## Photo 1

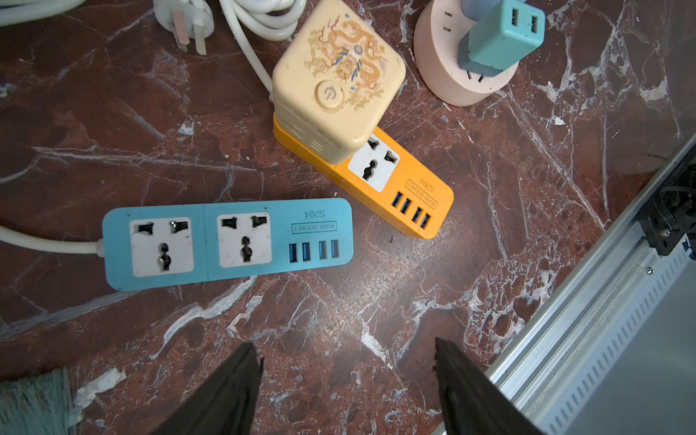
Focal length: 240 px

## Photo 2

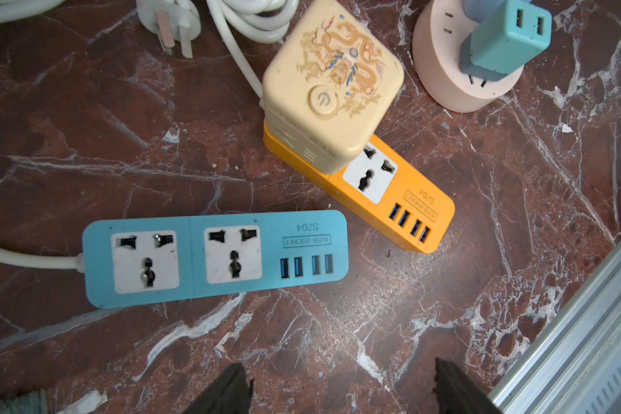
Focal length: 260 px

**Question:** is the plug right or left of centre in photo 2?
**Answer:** Left.

